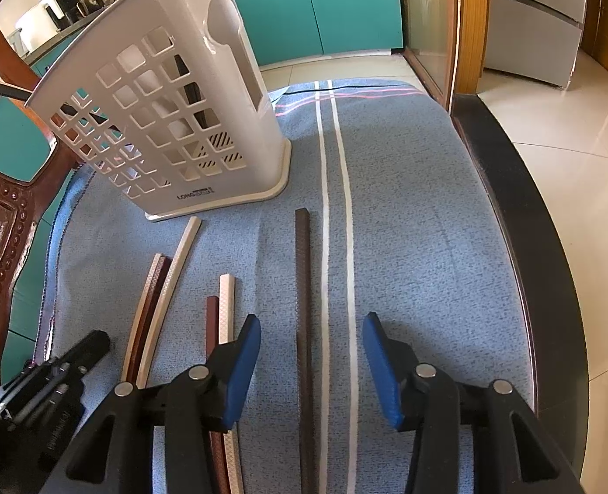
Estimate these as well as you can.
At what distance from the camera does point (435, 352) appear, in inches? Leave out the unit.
4.0
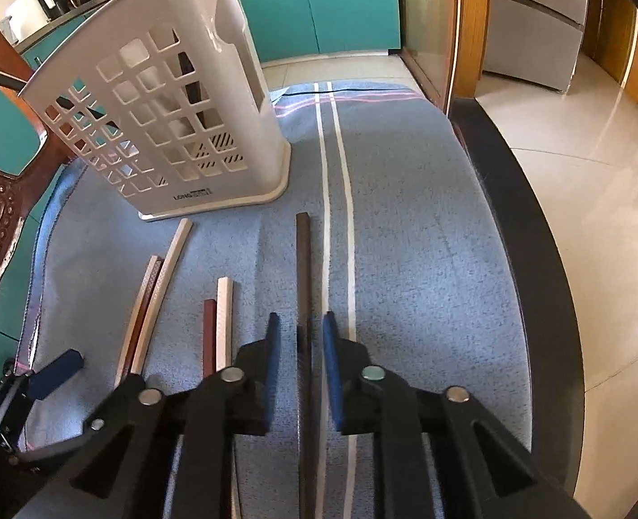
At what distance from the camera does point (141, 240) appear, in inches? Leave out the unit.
7.3
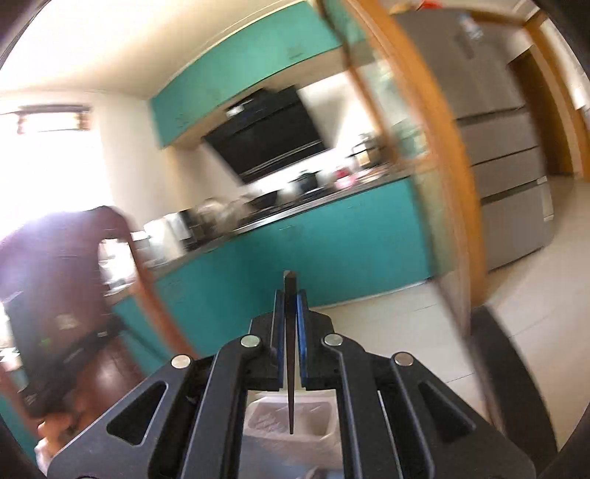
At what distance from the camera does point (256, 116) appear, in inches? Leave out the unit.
61.9
